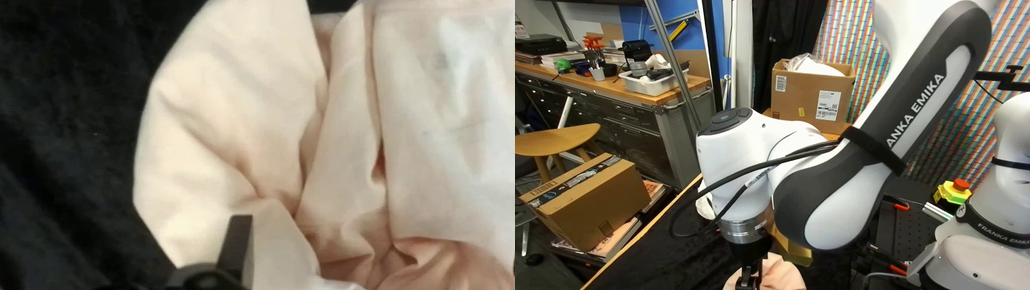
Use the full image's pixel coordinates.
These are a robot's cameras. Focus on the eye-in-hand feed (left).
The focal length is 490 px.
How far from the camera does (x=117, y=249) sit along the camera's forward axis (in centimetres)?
27.6

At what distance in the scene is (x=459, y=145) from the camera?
0.683 ft

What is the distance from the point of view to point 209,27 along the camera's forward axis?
0.689 feet

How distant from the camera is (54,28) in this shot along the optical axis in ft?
0.853

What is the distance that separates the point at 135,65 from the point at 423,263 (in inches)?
6.91

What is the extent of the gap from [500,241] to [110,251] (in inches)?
7.89

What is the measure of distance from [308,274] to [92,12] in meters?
0.169

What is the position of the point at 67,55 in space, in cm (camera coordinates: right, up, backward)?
(-9.7, 4.6, -26.2)

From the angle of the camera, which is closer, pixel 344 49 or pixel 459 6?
pixel 459 6

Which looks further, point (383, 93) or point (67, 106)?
point (67, 106)

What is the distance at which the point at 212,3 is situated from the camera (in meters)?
0.211

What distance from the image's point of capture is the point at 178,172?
0.211m

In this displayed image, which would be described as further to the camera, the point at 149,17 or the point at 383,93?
the point at 149,17

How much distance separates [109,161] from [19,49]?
71 mm

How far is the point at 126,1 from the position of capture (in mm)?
258

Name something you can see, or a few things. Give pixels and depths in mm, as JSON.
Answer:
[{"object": "bunched peach garment", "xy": [453, 169], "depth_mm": 207}]

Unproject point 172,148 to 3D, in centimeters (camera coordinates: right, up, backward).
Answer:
(-3.6, -0.2, -21.1)

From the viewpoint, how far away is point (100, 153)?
0.269 m
